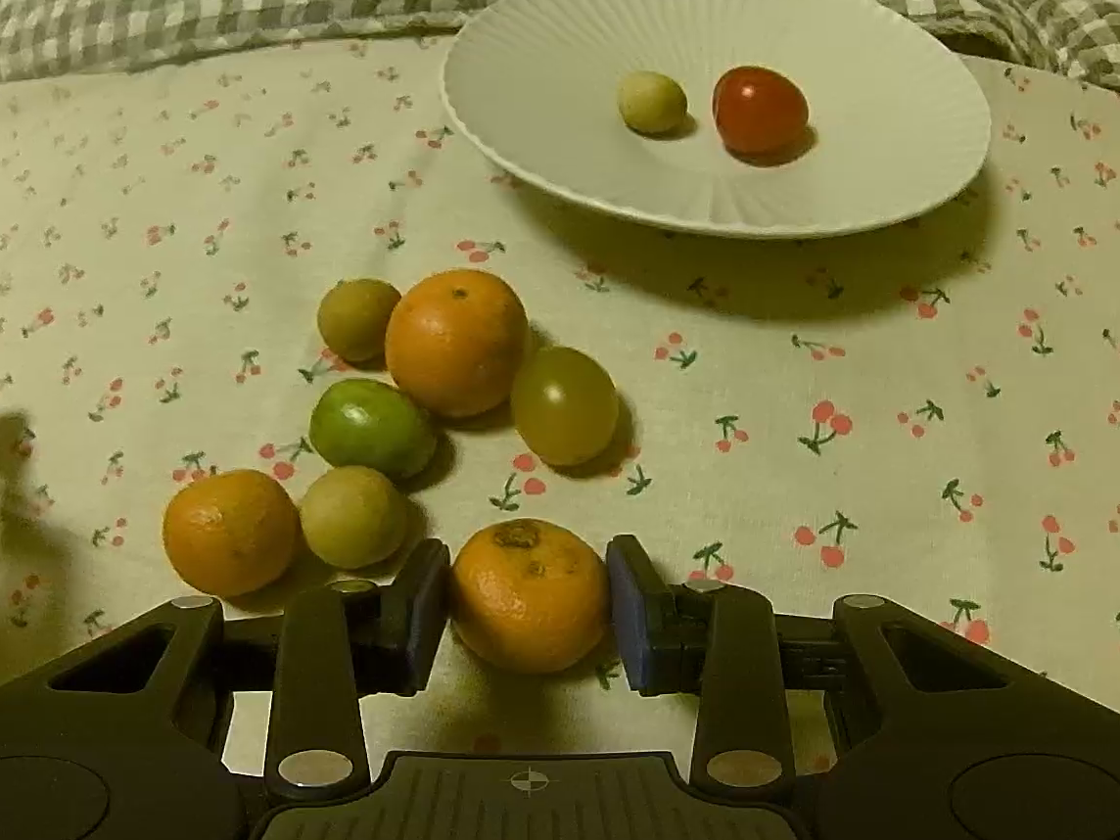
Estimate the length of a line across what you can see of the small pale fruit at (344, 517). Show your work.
Physical size: about 2.7 cm
Edges: (301, 517), (407, 517)
Size in pixels = 407 - 301 = 106 px
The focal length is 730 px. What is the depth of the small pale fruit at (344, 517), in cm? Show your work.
Distance = focal length * physical size / size in pixels = 730 * 2.7 / 106 = 18.6 cm
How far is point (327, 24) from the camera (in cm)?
36.9
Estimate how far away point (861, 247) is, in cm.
24.2
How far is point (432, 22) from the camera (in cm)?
35.6
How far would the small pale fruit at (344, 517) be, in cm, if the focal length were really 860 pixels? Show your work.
Distance = focal length * physical size / size in pixels = 860 * 2.7 / 106 = 21.9 cm
